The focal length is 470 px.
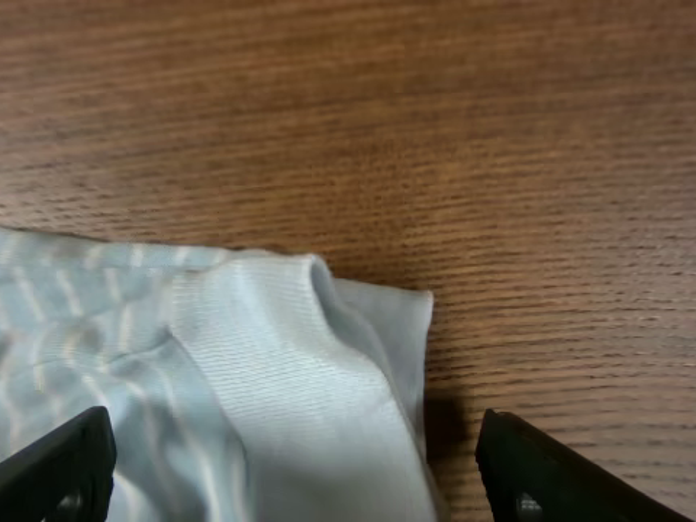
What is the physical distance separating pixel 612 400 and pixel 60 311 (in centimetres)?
12.9

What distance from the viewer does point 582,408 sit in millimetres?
108

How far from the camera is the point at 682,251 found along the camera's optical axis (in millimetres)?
110

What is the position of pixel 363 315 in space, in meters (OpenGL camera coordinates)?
(0.003, -0.012, -0.103)

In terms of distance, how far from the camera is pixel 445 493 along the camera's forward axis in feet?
0.354

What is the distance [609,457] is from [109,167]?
13.3 centimetres

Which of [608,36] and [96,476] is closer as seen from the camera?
[96,476]

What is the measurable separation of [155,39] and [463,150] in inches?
3.05

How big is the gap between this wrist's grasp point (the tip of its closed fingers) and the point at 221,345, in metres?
0.025

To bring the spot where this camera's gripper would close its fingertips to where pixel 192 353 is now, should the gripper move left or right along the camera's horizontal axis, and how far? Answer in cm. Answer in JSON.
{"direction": "left", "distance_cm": 2.6}

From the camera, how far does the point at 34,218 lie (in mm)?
108

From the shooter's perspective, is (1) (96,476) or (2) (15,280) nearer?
(1) (96,476)

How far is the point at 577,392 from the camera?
0.356ft

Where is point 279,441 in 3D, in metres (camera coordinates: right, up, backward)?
(-0.015, -0.038, -0.098)

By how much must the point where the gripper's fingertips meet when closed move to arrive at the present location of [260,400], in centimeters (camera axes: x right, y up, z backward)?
(-1.0, 0.5, -0.3)

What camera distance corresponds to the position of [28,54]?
10.9 cm

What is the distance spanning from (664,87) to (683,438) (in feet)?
0.254

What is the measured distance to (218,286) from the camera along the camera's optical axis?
98 millimetres

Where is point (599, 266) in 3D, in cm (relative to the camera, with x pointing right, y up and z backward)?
(5.6, -0.1, -11.0)

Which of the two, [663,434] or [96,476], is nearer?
[96,476]

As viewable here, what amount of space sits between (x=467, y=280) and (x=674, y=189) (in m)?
0.050

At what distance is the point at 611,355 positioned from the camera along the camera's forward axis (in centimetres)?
10.9

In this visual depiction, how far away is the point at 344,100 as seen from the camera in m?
0.110
